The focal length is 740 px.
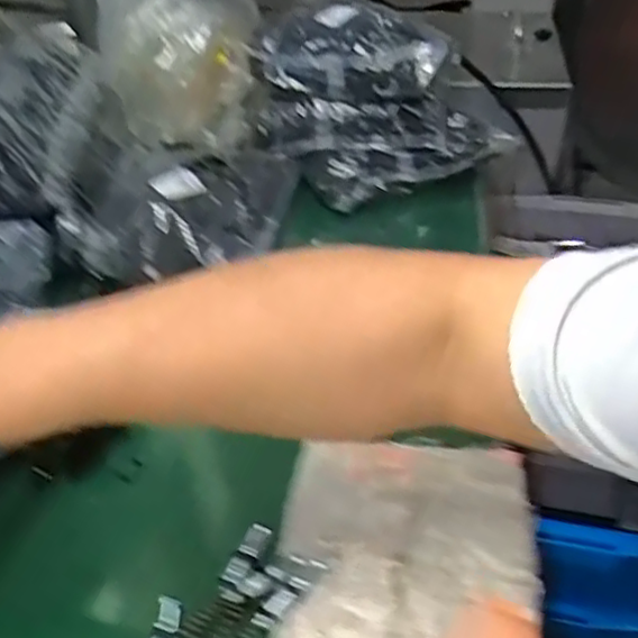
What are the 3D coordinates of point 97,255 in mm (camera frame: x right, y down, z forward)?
(-192, -55, 640)

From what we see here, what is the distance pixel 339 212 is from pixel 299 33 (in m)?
0.189

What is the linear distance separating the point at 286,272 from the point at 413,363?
0.071 m

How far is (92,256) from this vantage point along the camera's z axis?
641mm

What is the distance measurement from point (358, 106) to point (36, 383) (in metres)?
0.489

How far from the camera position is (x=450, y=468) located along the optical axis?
0.472 meters

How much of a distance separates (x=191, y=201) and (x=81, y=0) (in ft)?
1.014

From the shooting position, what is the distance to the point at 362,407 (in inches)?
13.62

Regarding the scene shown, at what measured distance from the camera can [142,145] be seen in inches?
31.04

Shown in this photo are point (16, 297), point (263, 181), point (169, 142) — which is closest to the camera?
point (16, 297)

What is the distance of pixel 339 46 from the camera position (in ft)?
2.384

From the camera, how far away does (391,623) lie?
0.405 metres

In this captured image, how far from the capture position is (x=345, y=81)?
0.719 meters

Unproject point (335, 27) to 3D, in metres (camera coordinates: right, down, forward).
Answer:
(0.016, -0.293, 0.746)

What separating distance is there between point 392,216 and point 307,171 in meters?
0.098

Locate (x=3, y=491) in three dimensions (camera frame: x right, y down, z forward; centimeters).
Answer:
(-20.6, 11.3, 48.0)

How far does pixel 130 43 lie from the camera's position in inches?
28.96

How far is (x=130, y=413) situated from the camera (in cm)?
34.3

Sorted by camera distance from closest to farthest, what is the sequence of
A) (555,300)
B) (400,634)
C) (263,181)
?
(555,300)
(400,634)
(263,181)

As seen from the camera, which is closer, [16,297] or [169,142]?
[16,297]

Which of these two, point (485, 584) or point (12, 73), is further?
point (12, 73)

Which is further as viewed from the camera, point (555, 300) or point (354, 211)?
point (354, 211)

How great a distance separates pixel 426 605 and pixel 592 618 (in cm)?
54.0
